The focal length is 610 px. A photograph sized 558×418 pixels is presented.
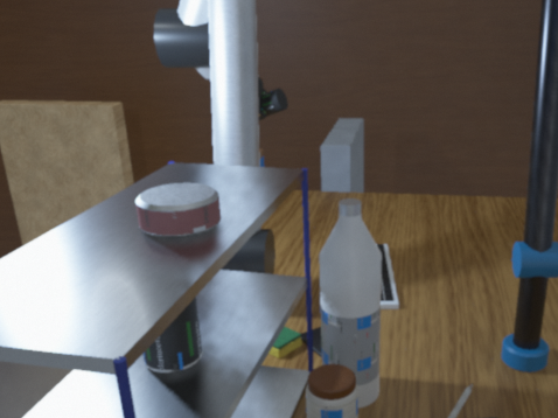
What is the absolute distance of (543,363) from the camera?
3.109 feet

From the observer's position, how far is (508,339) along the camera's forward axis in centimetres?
98.6

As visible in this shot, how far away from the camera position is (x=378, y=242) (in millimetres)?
1498

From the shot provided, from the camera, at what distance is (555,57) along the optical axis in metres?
0.838

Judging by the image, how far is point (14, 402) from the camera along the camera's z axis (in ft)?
8.292

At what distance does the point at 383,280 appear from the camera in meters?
1.258

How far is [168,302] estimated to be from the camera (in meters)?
0.506

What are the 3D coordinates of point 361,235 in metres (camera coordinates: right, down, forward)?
(0.112, 0.036, 0.831)

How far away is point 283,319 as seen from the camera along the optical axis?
80.6 centimetres

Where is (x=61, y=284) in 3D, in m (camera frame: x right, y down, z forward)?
(-0.186, 0.066, 0.550)

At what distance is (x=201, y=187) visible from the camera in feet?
2.239

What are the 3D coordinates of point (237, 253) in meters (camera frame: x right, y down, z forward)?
(-0.073, 0.082, 1.120)
